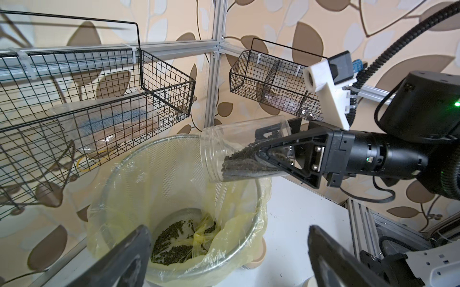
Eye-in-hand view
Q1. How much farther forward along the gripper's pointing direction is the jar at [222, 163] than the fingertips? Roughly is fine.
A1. That'd be 13 centimetres.

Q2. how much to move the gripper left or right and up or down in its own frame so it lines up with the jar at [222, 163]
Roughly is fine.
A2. Move 1 centimetre left and 4 centimetres down.

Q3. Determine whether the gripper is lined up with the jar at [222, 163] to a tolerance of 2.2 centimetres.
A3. nope

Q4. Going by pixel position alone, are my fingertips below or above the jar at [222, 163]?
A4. In the camera image, the fingertips are below the jar at [222, 163].

